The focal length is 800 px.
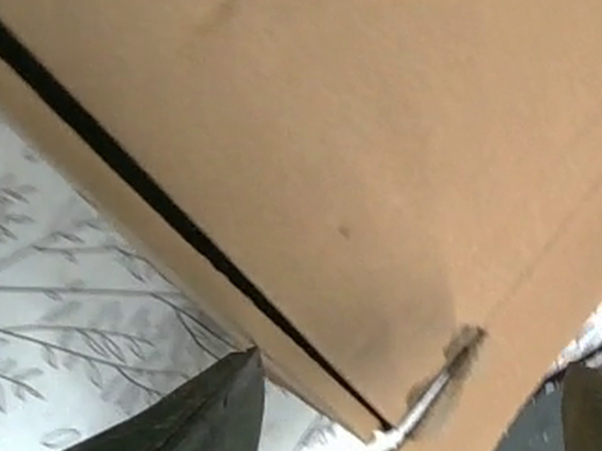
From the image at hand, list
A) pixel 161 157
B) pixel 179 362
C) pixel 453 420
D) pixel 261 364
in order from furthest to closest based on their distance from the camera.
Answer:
pixel 179 362 > pixel 453 420 > pixel 261 364 > pixel 161 157

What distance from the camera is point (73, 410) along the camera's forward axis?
7.79 inches

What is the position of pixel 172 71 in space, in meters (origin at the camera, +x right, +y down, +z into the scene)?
(-0.018, -0.022, 0.125)

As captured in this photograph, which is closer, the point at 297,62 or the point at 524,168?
the point at 297,62

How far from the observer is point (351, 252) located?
0.489 ft

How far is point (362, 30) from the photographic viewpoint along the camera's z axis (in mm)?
139

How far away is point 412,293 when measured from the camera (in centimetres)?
16.0

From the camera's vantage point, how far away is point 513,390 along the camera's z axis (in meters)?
0.191

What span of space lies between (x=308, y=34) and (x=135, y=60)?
0.095ft

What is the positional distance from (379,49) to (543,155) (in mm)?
50

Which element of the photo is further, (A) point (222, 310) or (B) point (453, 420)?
(B) point (453, 420)

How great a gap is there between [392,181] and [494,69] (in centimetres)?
3.2

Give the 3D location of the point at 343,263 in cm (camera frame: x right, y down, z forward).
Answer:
(0.8, 0.7, 14.9)

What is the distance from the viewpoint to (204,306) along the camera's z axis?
0.466 ft

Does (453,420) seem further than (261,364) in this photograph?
Yes

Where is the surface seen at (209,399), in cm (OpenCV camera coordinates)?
(-1.3, 2.5, 11.8)

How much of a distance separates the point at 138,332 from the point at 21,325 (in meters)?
0.027

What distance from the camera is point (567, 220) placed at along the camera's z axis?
180 mm

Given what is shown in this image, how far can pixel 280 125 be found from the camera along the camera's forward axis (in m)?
0.136

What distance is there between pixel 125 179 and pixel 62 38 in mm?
22

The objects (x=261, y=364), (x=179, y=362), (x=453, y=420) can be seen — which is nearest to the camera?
(x=261, y=364)

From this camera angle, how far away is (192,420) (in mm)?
109
